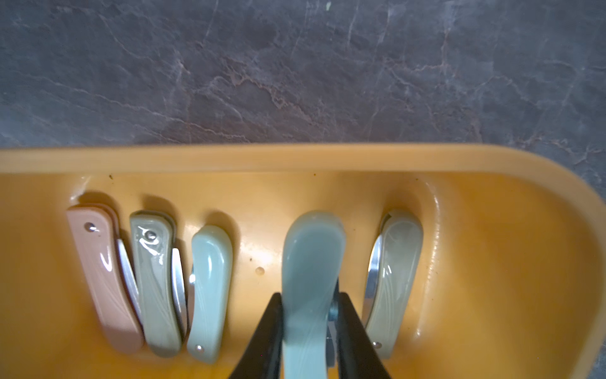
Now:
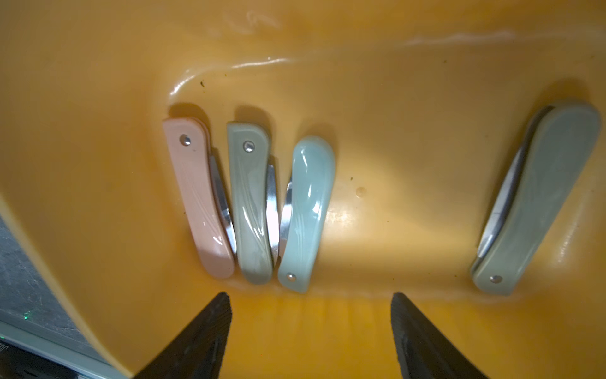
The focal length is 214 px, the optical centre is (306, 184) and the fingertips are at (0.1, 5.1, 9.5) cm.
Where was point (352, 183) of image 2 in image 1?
[251, 263]
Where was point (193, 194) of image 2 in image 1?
[97, 274]
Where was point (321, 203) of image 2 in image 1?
[221, 284]
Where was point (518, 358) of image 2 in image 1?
out of view
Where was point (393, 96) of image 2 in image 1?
[278, 197]
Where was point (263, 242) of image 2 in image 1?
[169, 317]
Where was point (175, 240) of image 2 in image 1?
[80, 317]
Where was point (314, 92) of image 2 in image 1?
[211, 189]
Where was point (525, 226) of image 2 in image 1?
[389, 303]
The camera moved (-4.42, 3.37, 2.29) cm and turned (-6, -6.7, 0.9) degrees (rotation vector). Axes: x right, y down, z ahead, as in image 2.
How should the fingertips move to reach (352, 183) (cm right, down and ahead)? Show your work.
Same point in image 1: (251, 263)
Lens distortion: small
With the camera's turn undone = (251, 263) rotated by (6, 6.7, -0.9) degrees = (279, 238)
Disparity in x = 279 − 352 = -73 px
Pixels from centre = 279 − 306 = -27 px
Depth = (focal length × move right − pixels from centre × move ahead) / disparity = (214 × (-4.42) − (-27) × 2.29) / (-73) = (-945.88 − (-61.83)) / (-73) = -884.05 / (-73) = 12.1 cm
Right of the camera = (x − centre x) × depth / focal length = (352 − 306) × 12.1 / 214 = 2.6 cm
Down from the camera = (y − centre y) × depth / focal length = (183 − 184) × 12.1 / 214 = -0.1 cm
Offset = (right, down, depth) − fingertips = (2.6, -0.1, 12.1) − (0.1, 5.1, 9.5) = (2.5, -5.2, 2.6) cm
Would the fingertips close on that exact spot? no
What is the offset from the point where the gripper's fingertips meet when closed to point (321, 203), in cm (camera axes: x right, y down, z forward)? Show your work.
Same point in image 1: (221, 284)
Lens distortion: small
With the camera's turn undone = (221, 284) rotated by (6, 6.7, -0.9) degrees = (253, 256)
Disparity in x = 253 − 321 = -68 px
Pixels from centre = 253 − 306 = -53 px
Depth = (focal length × move right − pixels from centre × move ahead) / disparity = (214 × (-4.42) − (-53) × 2.29) / (-68) = (-945.88 − (-121.37)) / (-68) = -824.51 / (-68) = 12.1 cm
Right of the camera = (x − centre x) × depth / focal length = (321 − 306) × 12.1 / 214 = 0.8 cm
Down from the camera = (y − centre y) × depth / focal length = (203 − 184) × 12.1 / 214 = 1.1 cm
Offset = (right, down, depth) − fingertips = (0.8, 1.1, 12.1) − (0.1, 5.1, 9.5) = (0.7, -4.0, 2.6) cm
Would the fingertips close on that exact spot? no
